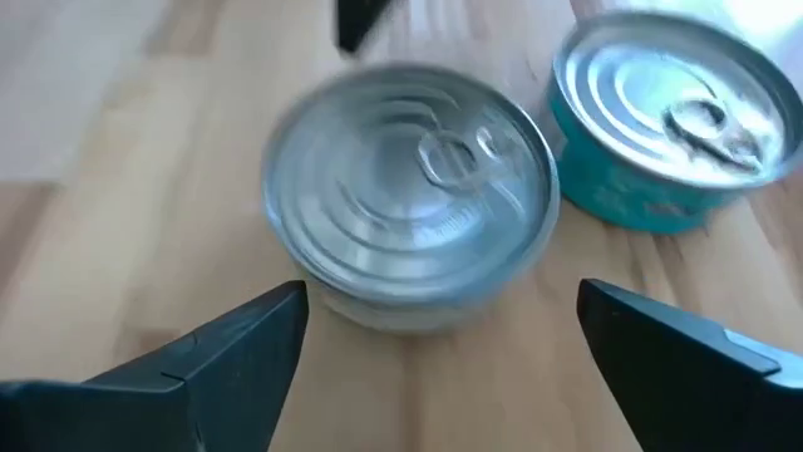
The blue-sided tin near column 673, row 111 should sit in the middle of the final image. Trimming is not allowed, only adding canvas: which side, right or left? Right.
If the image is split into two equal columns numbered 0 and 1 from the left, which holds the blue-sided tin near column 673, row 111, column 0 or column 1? Column 1.
